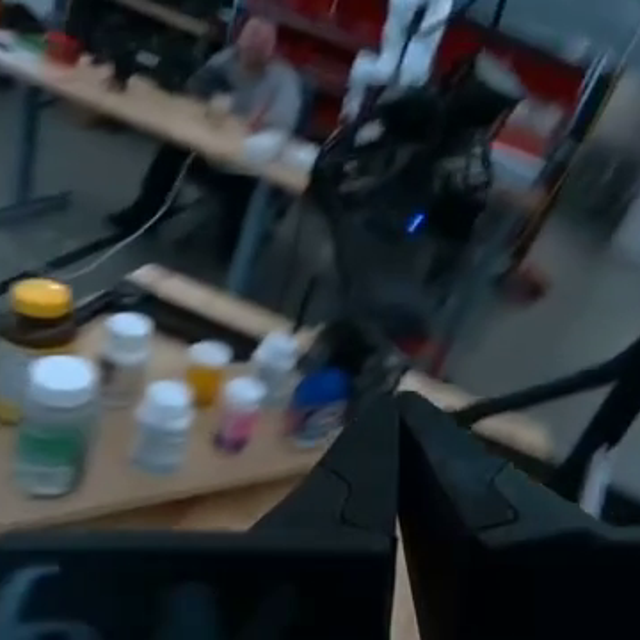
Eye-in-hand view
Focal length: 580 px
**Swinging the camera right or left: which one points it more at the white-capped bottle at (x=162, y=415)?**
left

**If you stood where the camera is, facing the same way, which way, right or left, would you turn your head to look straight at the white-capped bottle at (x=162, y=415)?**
left

